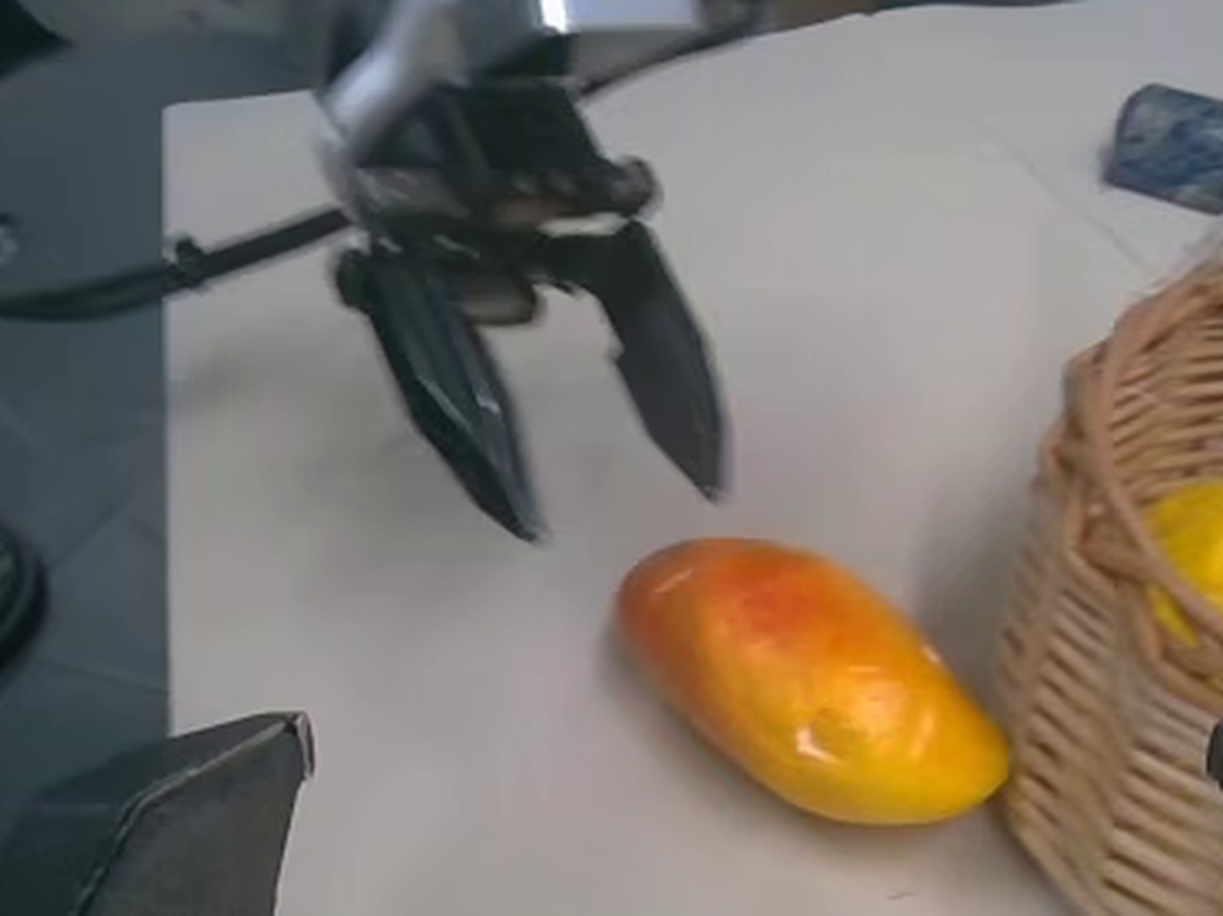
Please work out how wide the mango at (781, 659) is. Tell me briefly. Approximately 0.051 m.
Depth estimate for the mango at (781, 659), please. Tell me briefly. 0.303 m.
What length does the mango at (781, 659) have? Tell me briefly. I make the mango at (781, 659) about 0.099 m.
